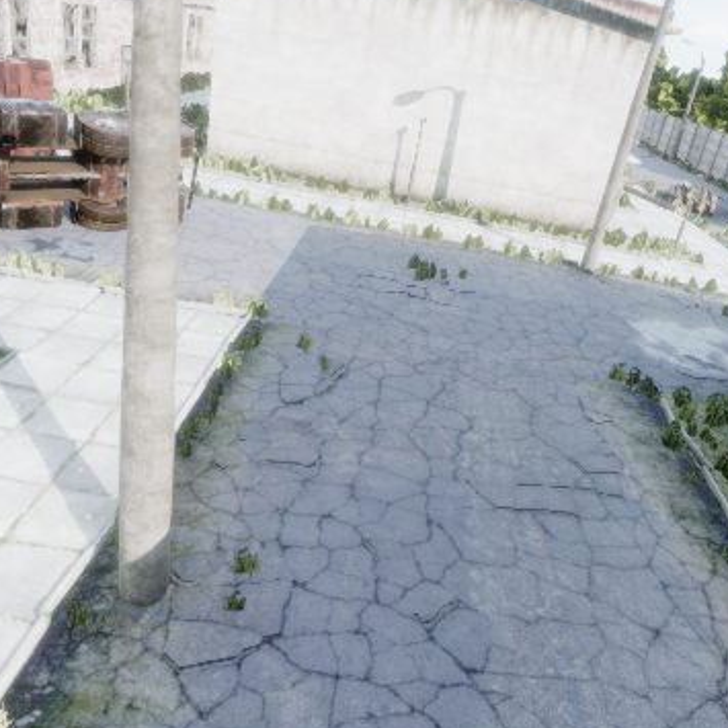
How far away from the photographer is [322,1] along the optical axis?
23491 millimetres

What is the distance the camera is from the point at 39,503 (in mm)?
8707

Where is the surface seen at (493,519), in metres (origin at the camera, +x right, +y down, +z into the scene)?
(1.93, 2.24, 9.55)

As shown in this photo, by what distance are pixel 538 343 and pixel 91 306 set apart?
9.83m

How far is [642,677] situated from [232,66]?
79.8 feet

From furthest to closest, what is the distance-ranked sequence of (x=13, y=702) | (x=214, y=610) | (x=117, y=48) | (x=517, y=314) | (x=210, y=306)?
(x=117, y=48), (x=517, y=314), (x=210, y=306), (x=214, y=610), (x=13, y=702)

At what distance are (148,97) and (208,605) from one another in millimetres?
5338

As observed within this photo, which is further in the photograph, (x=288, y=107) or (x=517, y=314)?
(x=288, y=107)

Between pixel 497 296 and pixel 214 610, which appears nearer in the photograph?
pixel 214 610

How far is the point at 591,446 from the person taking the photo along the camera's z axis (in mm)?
11730

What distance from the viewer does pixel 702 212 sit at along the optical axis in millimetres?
35087

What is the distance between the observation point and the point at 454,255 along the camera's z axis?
68.1 ft

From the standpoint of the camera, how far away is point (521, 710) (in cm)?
693

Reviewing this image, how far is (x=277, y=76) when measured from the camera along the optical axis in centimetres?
2486

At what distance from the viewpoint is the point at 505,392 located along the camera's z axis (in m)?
13.1

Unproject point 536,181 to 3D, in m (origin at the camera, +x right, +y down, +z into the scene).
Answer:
(7.03, -7.42, 25.55)

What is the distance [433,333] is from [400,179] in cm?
1292

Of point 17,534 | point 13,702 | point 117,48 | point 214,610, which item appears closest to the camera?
point 13,702

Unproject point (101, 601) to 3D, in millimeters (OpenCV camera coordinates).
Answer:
(-2771, 2528, 7528)

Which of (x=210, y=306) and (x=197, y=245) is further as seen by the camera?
(x=197, y=245)

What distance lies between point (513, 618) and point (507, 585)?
1.70 feet

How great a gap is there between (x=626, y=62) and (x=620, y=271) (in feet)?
27.1

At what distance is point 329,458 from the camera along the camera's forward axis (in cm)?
1033
